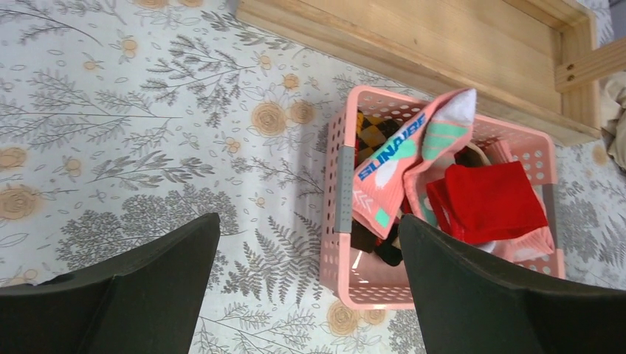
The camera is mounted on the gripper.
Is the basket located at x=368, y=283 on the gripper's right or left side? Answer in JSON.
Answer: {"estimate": "right"}
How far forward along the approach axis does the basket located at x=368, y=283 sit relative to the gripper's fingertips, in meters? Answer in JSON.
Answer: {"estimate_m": 0.06}
